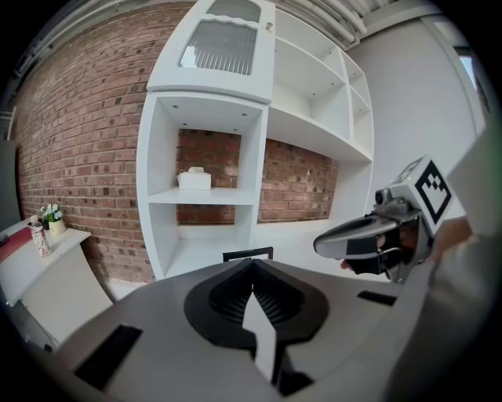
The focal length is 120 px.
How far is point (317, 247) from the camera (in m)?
0.138
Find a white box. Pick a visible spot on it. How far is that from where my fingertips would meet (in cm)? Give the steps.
Where the fingertips would meet: pixel (258, 255), depth ≈ 11.0 cm
White box: pixel (194, 179), depth ≈ 35.0 cm
Ahead = object depth − fingertip depth = 35.0 − 11.0 = 24.0 cm
Right of the fingertips ≈ -18.7 cm
Down from the fingertips ≈ -12.0 cm
Total distance = √(ahead² + right² + down²) = √(24.0² + (-18.7)² + (-12.0)²) = 32.7 cm
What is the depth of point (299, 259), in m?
0.454
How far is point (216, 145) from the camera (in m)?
0.523
